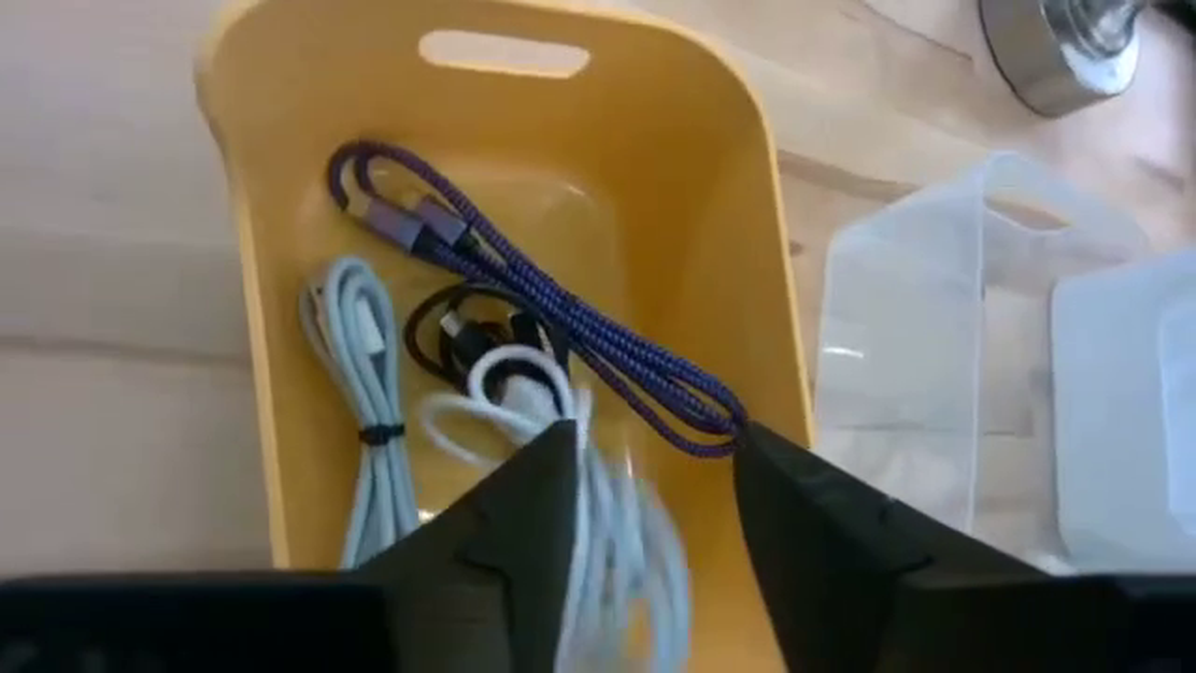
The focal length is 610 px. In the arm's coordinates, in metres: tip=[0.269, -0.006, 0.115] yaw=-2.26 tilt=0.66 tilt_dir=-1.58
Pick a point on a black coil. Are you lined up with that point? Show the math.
Black coil: pixel (477, 337)
Where the gripper would land if lowered straight down: (484, 417)
Error right in the picture: about 0.000 m
Error up in the picture: about 0.025 m
Picture right, in the arm's axes = (cos(yaw), sin(yaw)) = (cos(-2.26), sin(-2.26)) = (-0.636, -0.772)
Picture up, in the arm's axes = (-sin(yaw), cos(yaw)) = (0.772, -0.636)
Move = error right * picture right + error up * picture up = 0.000 * (-0.636, -0.772) + 0.025 * (0.772, -0.636) = (0.019, -0.016) m
New position = tip + move = (0.269, -0.006) + (0.019, -0.016) = (0.288, -0.022) m
Length of the move = sqrt(0.019^2 + (-0.016)^2) = 0.025 m
Lined up (within 0.02 m)? 0.025 >= 0.02, so no
